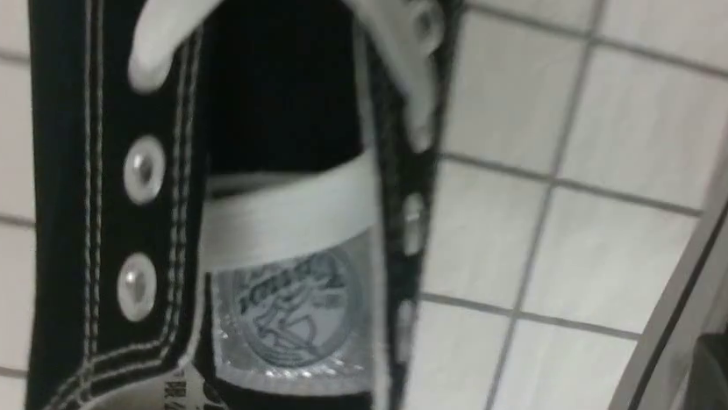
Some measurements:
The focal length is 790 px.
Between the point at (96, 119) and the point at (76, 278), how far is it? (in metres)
My estimate is 0.027 m.

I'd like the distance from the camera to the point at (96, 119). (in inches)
Roughly 5.4 in from the viewpoint.

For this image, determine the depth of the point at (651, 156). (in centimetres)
I'd estimate 21.6 cm.

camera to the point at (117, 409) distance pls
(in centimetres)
I'd say 19.5 cm.

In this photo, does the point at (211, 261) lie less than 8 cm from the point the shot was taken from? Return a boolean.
False

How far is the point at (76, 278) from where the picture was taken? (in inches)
5.5 in, roughly.

